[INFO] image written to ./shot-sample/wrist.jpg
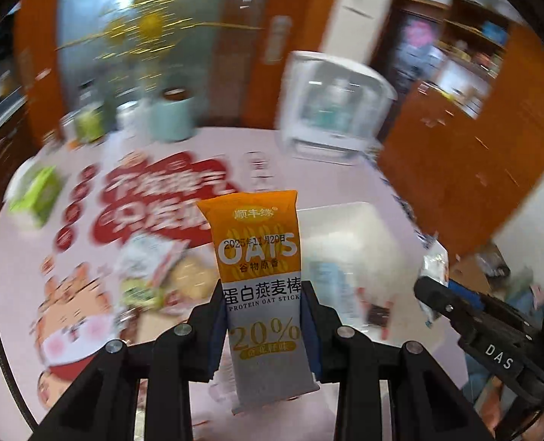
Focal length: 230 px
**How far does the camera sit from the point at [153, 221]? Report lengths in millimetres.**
405 millimeters

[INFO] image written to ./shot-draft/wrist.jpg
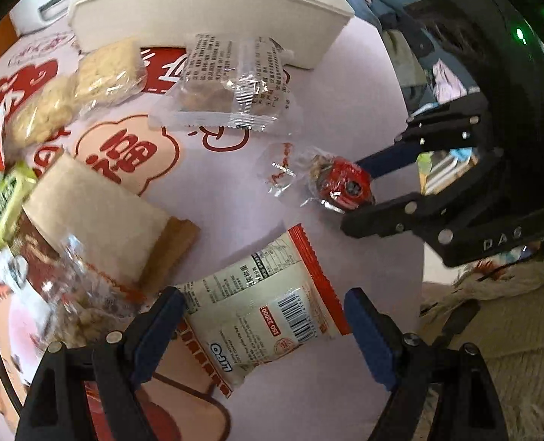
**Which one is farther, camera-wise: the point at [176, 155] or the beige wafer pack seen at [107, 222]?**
the point at [176, 155]

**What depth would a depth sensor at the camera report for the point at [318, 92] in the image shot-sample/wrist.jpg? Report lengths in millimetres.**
507 millimeters

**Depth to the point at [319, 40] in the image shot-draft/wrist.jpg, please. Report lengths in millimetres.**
193 millimeters

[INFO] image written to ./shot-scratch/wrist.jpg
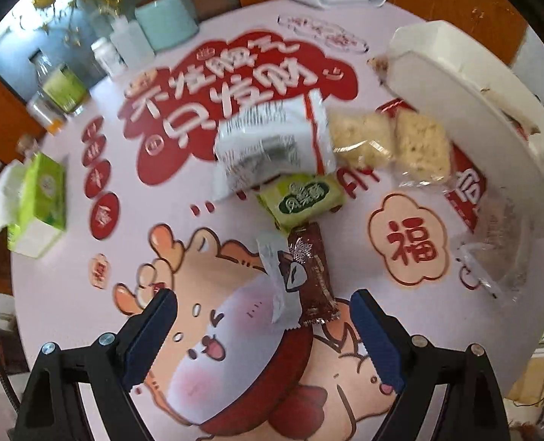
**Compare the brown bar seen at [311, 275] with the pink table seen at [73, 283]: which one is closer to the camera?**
the brown bar

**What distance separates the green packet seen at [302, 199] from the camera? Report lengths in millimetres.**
185 millimeters

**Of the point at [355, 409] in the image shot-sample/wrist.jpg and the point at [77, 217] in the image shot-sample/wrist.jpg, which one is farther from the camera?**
the point at [77, 217] in the image shot-sample/wrist.jpg

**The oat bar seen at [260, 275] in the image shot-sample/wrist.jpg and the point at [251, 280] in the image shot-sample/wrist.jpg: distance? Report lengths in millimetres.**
5 millimeters

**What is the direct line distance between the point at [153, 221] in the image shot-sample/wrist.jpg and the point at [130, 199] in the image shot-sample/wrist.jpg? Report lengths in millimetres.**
85 millimeters

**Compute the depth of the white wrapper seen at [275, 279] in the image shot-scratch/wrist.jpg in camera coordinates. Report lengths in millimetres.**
171 millimeters

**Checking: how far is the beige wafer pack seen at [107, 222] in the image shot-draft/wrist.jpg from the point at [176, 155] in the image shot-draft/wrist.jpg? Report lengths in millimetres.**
62 millimeters

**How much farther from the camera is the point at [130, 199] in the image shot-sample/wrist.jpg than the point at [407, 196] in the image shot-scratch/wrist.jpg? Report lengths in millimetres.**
227 millimeters

